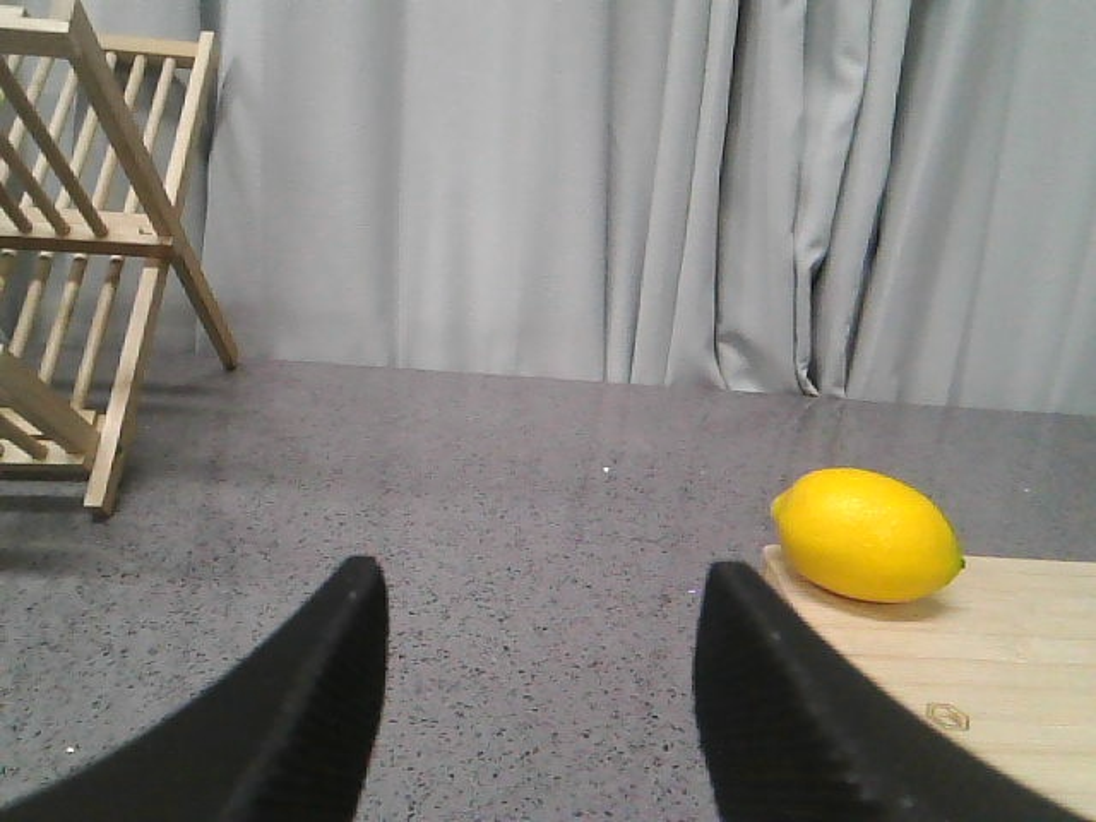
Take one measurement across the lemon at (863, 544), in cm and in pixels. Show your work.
True size ≈ 6.2 cm
Opposite edges: (847, 594), (887, 476)
Apparent size = sqrt((887 - 847)^2 + (594 - 476)^2) = 125 px
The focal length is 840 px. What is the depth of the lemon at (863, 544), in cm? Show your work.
Distance = focal length * true size / apparent size = 840 * 6.2 / 125 = 41.7 cm
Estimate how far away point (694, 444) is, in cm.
67.1
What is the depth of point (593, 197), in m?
0.750
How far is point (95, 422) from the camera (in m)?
0.502
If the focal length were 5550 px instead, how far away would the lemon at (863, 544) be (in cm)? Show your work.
Distance = focal length * true size / apparent size = 5550 * 6.2 / 125 = 275.3 cm
